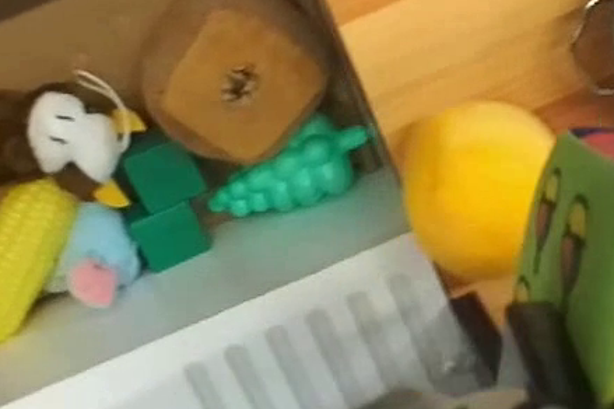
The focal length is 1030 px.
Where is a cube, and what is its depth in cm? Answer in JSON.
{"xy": [167, 231], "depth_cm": 46.2}
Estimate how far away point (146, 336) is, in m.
0.427
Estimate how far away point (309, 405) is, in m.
0.438
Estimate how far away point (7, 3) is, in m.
0.424
